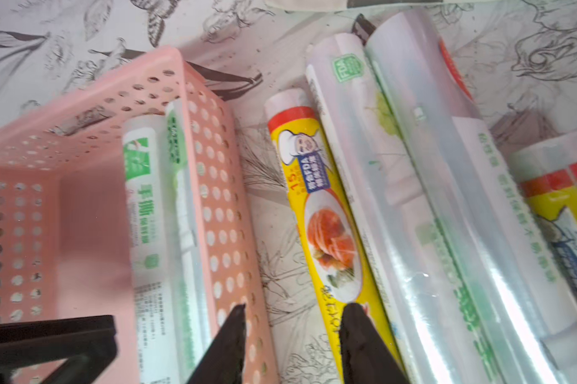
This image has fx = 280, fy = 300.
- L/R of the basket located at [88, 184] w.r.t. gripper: Left
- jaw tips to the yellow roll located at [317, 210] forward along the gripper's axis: 10 centimeters
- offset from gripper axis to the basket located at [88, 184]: Left 23 centimeters and down 7 centimeters
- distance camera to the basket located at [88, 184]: 32 centimeters
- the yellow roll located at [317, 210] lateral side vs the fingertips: Right
